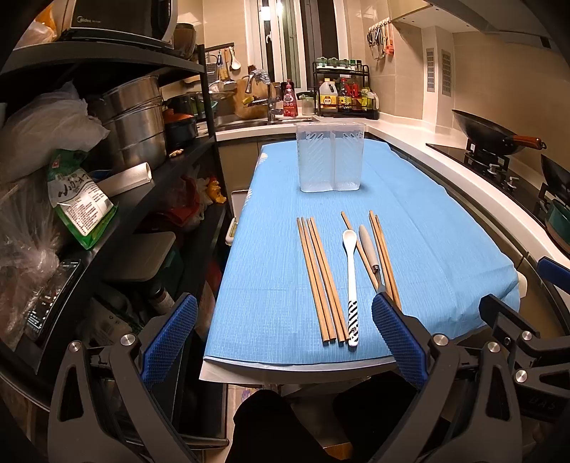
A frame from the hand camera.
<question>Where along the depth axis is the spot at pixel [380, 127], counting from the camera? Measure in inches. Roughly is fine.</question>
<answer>39</answer>
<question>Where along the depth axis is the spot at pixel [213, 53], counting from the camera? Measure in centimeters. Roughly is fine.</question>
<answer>114</answer>
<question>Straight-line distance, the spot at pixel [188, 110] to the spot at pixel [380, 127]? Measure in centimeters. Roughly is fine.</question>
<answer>102</answer>
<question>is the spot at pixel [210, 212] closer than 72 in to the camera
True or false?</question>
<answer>True</answer>
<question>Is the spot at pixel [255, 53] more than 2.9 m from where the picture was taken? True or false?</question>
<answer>False</answer>
